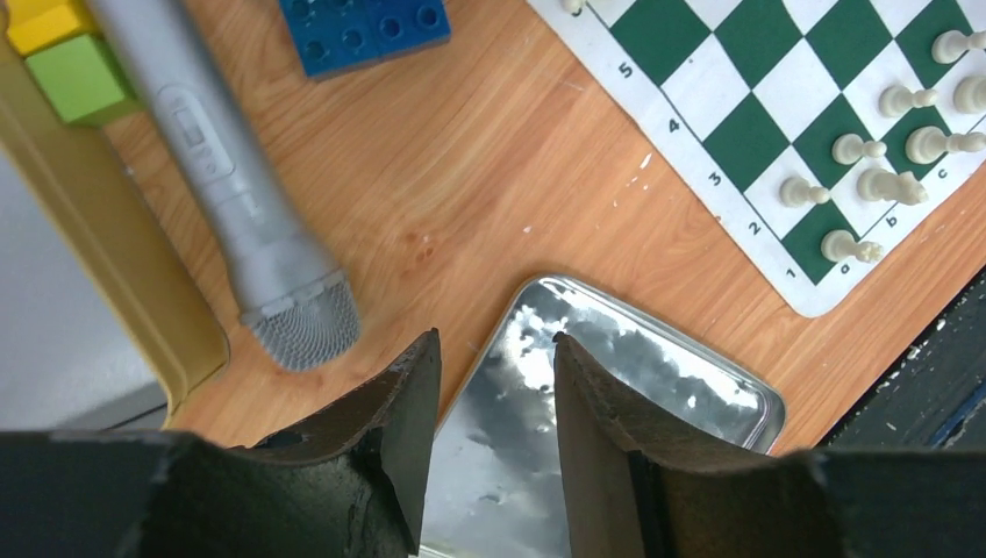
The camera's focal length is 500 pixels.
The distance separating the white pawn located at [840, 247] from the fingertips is 229 millimetres.
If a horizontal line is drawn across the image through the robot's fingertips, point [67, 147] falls above it.
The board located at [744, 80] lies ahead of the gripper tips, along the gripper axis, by 160 millimetres.
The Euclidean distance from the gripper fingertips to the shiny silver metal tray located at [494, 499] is 176 millimetres.
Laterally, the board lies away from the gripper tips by 124 millimetres right.
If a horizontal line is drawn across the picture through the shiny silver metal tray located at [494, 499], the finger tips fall above it.
